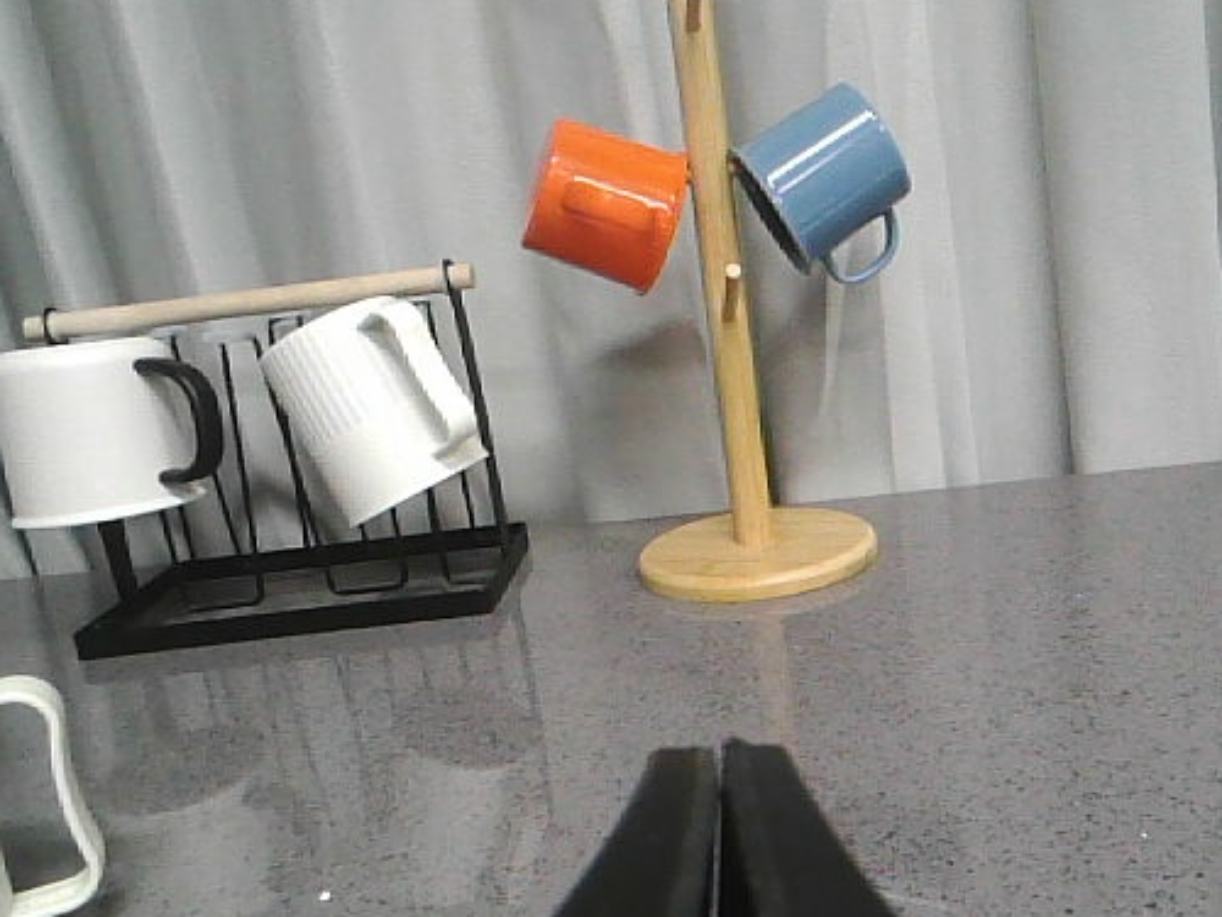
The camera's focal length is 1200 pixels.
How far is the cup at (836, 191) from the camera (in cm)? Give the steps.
Physical size ≈ 7.3 cm
Edge pixels: (773, 232), (899, 152)
Size in the image = √((899 - 773)² + (232 - 152)²) = 149 px
Distance = focal length · physical size / size in the image = 1200 · 7.3 / 149 = 58.8 cm
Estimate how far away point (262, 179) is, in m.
0.772
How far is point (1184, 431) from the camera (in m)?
0.735
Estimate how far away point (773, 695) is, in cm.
49.8
